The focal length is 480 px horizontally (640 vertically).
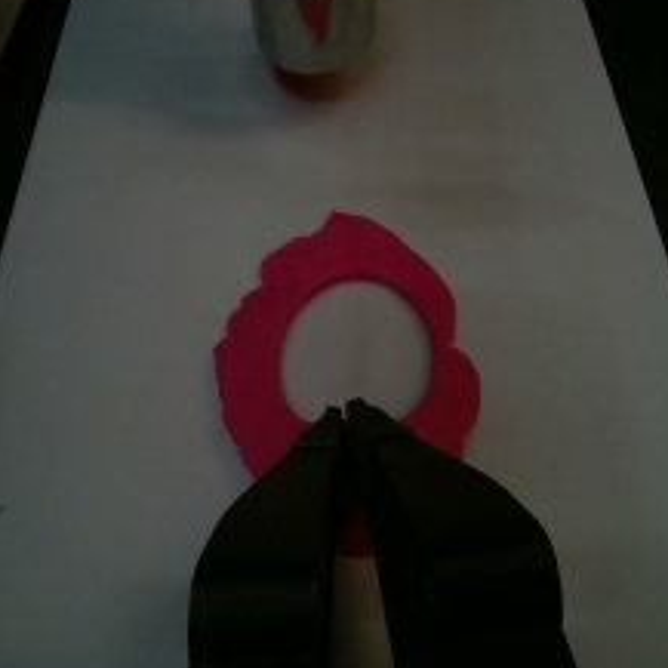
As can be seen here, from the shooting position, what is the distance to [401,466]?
100mm

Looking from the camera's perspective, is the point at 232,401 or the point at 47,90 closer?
the point at 232,401

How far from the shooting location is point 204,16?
0.747 feet

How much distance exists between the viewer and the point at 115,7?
0.754 ft

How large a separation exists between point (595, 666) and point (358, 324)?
100 millimetres

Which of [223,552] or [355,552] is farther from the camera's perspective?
[355,552]

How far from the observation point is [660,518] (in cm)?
14.0

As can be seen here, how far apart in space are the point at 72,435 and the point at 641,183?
22.2 centimetres

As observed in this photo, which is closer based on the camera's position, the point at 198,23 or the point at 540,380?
the point at 540,380

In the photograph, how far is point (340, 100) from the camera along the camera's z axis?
0.676 ft

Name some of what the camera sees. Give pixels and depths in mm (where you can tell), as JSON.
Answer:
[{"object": "white cutting board", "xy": [124, 232], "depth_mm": 181}, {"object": "pink-red dough ring", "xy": [253, 370]}]

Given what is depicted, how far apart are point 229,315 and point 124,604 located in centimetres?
7.4

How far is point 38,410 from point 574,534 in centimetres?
16.8

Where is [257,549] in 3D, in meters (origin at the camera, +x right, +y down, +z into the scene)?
(-0.012, 0.026, 0.076)

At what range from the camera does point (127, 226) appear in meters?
0.18

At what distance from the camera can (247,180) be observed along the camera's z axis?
7.47 inches

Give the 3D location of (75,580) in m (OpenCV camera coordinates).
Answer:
(-0.073, 0.052, 0.134)

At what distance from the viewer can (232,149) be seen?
19.6 cm
